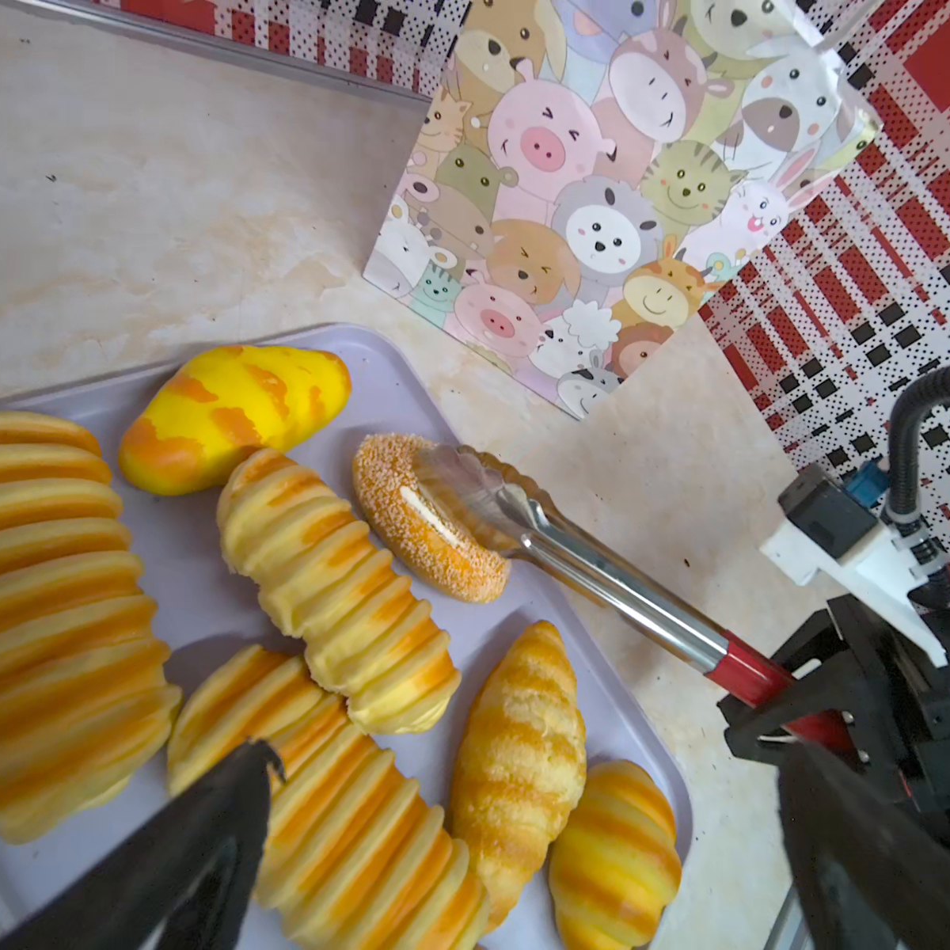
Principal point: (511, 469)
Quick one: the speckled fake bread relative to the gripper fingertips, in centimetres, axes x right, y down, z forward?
(-6.0, -1.0, 19.3)
